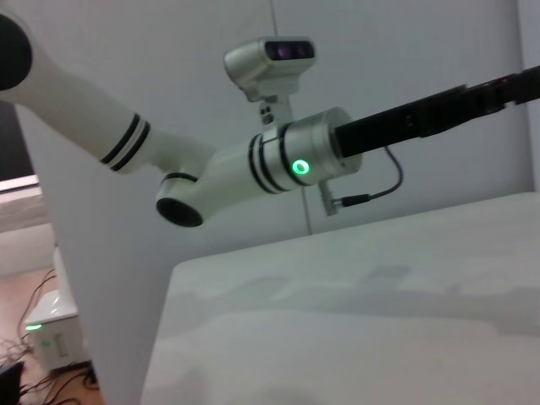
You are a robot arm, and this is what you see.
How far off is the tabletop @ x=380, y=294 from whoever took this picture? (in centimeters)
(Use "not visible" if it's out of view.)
Approx. 53.9 cm.
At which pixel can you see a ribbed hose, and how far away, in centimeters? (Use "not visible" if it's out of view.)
not visible
